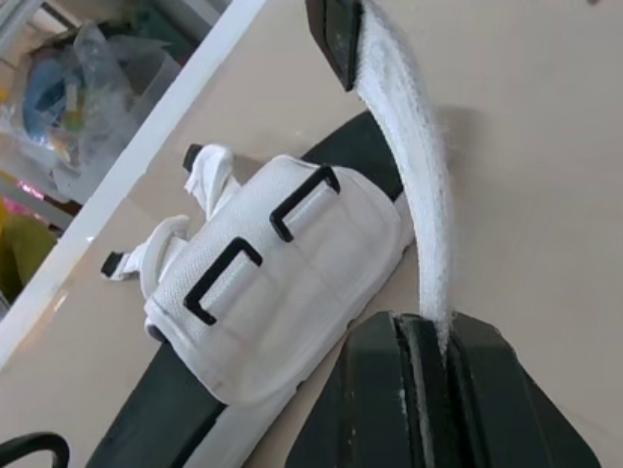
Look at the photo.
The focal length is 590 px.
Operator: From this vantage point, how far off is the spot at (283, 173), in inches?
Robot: Its depth is about 10 in.
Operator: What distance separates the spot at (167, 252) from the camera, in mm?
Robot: It's 332 mm away.
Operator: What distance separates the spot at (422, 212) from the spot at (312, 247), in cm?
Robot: ~14 cm
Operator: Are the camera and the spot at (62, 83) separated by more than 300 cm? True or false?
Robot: False.
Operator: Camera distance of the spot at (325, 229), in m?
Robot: The spot at (325, 229) sits about 0.23 m away.
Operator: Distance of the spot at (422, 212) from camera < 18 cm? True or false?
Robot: True.
